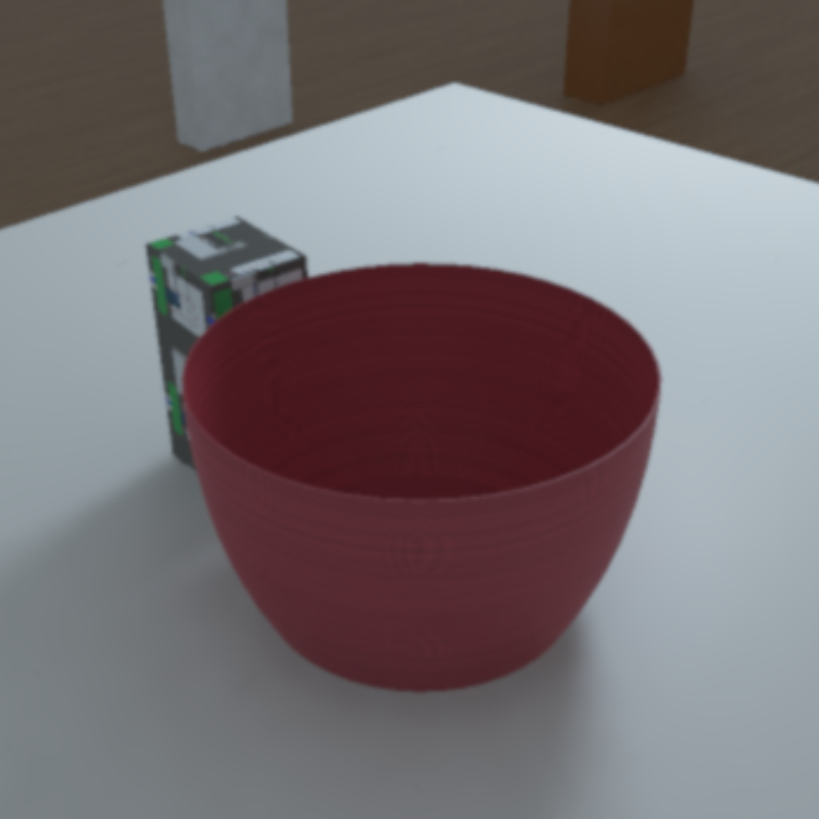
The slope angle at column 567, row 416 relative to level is 78°.
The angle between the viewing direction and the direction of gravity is 58°.
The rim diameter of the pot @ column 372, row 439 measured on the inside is 19.9 cm.
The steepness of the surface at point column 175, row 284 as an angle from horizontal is 90°.
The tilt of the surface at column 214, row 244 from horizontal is 0°.
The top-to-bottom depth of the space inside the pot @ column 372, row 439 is 11.2 cm.
